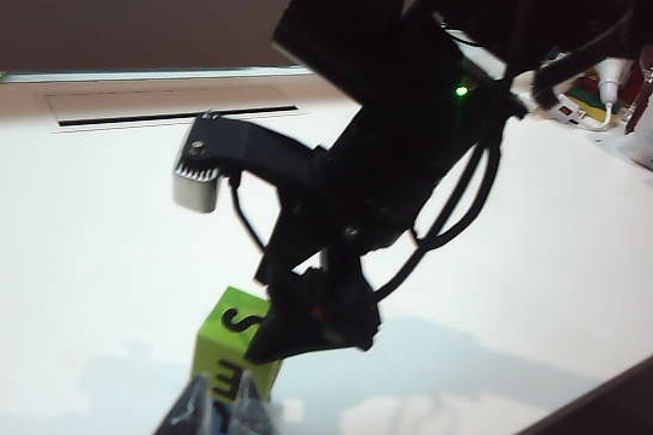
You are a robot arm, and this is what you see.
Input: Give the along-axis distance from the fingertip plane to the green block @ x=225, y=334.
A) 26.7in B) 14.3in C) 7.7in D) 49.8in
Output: C)
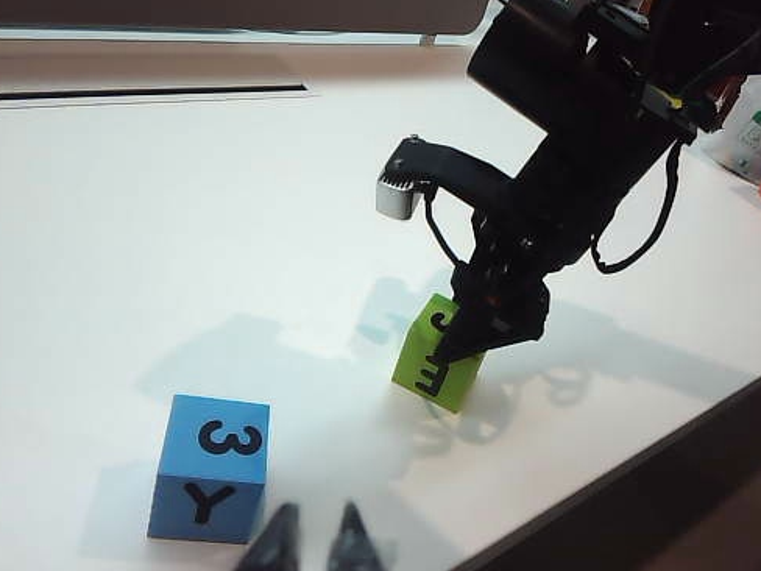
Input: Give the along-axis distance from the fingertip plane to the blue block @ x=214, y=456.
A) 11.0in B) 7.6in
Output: B)
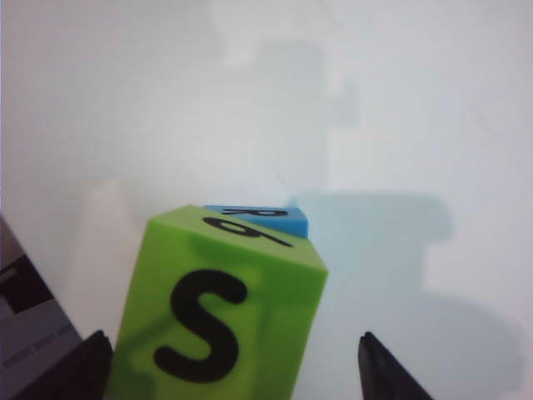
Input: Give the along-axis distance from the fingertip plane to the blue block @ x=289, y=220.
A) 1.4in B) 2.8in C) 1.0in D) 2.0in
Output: B)
